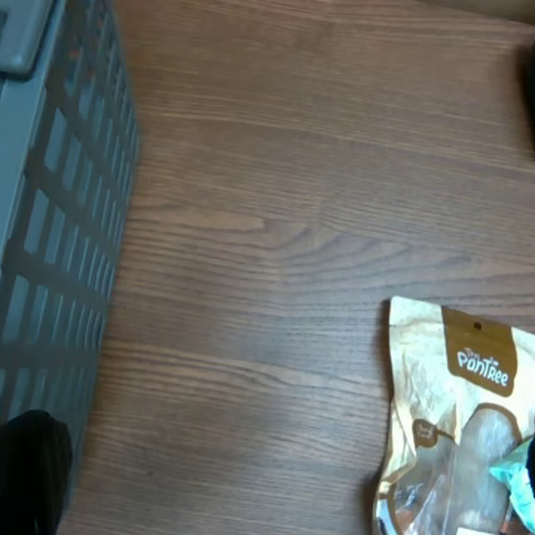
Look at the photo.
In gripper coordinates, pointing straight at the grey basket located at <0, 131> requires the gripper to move up.
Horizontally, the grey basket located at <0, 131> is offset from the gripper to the left.
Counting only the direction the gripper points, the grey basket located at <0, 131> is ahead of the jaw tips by 8.0 cm.
